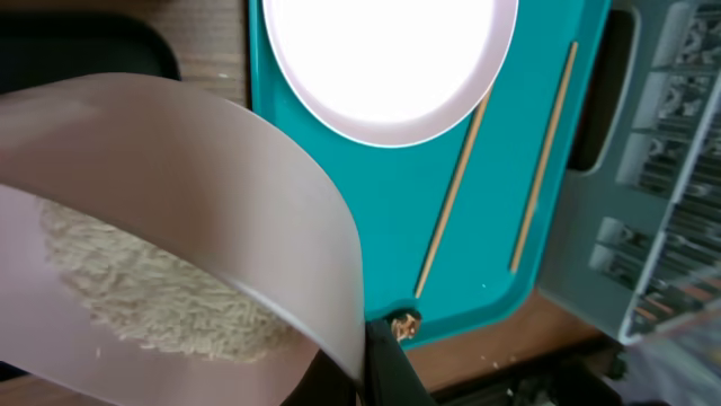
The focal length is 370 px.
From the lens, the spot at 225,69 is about 23.0 centimetres away.
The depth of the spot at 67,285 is 11.7 centimetres.
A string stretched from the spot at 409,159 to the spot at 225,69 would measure 15.4 centimetres.
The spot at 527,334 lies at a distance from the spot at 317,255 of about 49.8 centimetres.
